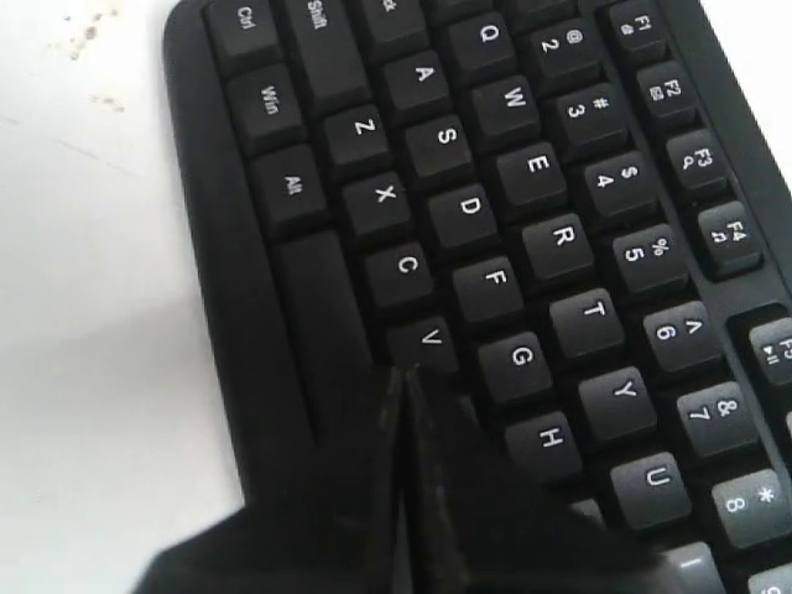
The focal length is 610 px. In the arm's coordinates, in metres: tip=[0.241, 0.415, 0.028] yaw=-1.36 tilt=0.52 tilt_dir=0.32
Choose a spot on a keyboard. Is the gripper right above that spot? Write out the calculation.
Keyboard: at (524, 198)
Where the gripper would land: (405, 433)
Offset right in the image ≈ 0.027 m
Offset up in the image ≈ 0.057 m
Image right, in the arm's axes = (cos(yaw), sin(yaw)) = (cos(-1.36), sin(-1.36)) = (0.209, -0.978)
Image up, in the arm's axes = (-sin(yaw), cos(yaw)) = (0.978, 0.209)
Move = offset right × image right + offset up × image up = 0.027 × (0.209, -0.978) + 0.057 × (0.978, 0.209) = (0.061, -0.014) m
New position = tip + move = (0.241, 0.415) + (0.061, -0.014) = (0.302, 0.401) m
Distance to move = √(0.061² + (-0.014)²) = 0.063 m
Lined up (within 0.02 m)? 0.063 ≥ 0.02, so no
